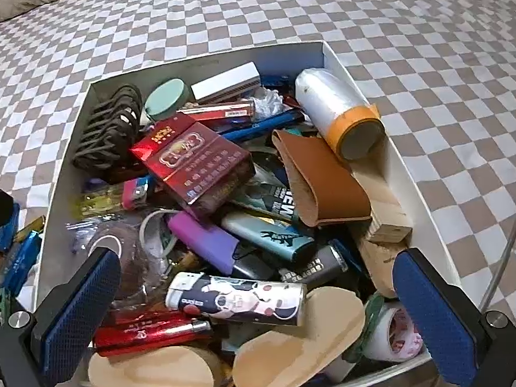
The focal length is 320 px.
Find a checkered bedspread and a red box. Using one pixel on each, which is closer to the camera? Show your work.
Checkered bedspread: at (457, 58), depth ~ 47.3 cm
Red box: at (196, 162), depth ~ 22.2 cm
Compare the depths: 22.2 < 47.3
Closer to the camera: red box
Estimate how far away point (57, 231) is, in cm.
20.7
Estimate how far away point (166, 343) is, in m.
0.164
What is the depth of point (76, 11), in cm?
74.1
